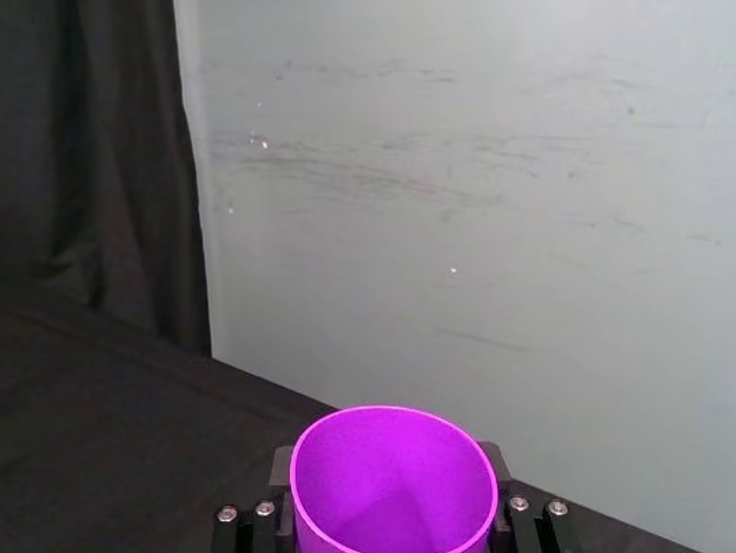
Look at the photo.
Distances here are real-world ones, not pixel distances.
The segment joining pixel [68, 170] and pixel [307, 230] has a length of 36.4 centimetres.
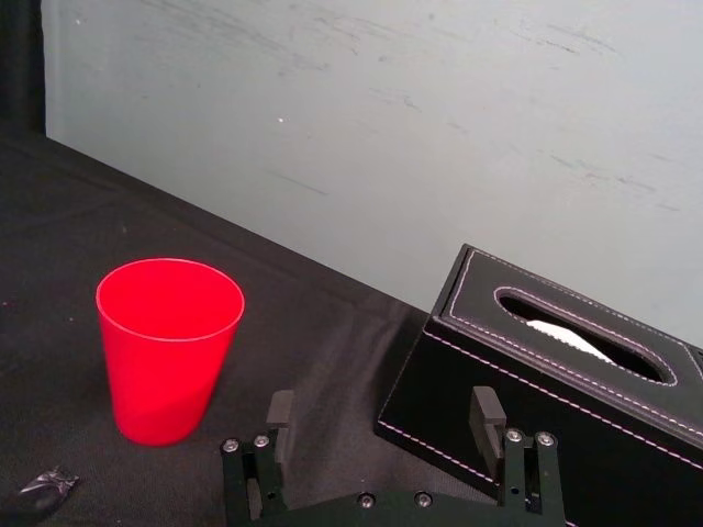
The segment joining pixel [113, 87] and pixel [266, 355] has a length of 70.0 centimetres.
